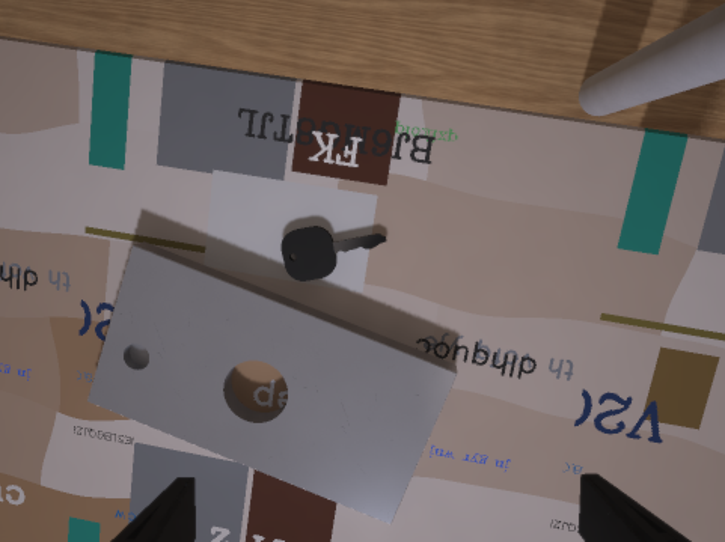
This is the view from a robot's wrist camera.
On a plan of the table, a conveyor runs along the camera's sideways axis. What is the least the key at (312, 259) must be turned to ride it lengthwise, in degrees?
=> 12
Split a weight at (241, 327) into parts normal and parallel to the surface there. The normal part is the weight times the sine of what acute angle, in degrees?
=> 90
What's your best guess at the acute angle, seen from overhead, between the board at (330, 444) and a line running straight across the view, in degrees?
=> 21
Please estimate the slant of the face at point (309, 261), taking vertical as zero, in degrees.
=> 90
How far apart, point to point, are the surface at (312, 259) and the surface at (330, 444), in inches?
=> 4
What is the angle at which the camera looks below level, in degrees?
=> 78
